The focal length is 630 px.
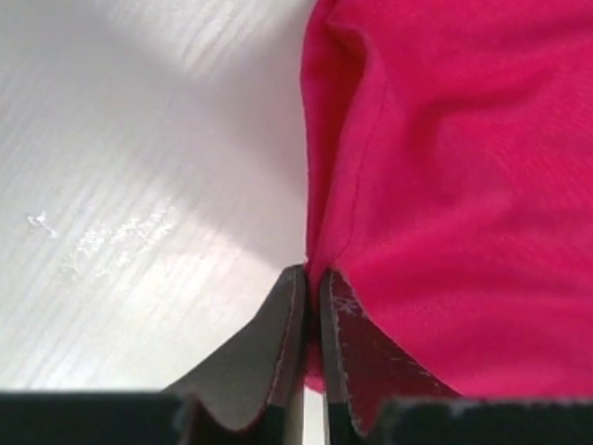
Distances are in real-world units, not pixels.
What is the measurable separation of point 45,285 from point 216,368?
0.146 m

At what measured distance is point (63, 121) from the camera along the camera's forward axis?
191mm

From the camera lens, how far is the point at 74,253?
21.1 cm

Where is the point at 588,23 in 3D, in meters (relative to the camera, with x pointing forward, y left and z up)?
(0.228, -0.108, 0.074)

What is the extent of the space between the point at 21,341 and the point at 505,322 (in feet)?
0.630

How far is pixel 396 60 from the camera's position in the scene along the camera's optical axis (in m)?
0.212

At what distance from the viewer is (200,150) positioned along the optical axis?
208mm

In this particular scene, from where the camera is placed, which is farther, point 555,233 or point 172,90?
point 555,233

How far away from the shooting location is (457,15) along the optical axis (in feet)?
0.699

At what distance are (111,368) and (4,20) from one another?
0.415ft

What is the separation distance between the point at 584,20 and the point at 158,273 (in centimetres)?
18.0

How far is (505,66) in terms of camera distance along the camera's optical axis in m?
0.225

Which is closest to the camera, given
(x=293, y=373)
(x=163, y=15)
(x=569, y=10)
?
(x=293, y=373)

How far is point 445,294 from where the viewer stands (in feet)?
0.842

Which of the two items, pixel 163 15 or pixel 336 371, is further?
pixel 163 15

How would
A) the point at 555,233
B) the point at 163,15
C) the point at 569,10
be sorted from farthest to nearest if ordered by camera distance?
the point at 555,233
the point at 569,10
the point at 163,15

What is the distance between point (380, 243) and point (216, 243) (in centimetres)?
6.0

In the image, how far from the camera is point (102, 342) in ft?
0.753

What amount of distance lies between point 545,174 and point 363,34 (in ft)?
0.333

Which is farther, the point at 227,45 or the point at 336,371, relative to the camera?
the point at 227,45

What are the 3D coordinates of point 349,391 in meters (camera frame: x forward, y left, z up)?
(0.077, -0.006, -0.021)

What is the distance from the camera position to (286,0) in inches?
7.71

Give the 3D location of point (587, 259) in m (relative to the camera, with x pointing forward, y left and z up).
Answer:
(0.273, -0.127, -0.016)
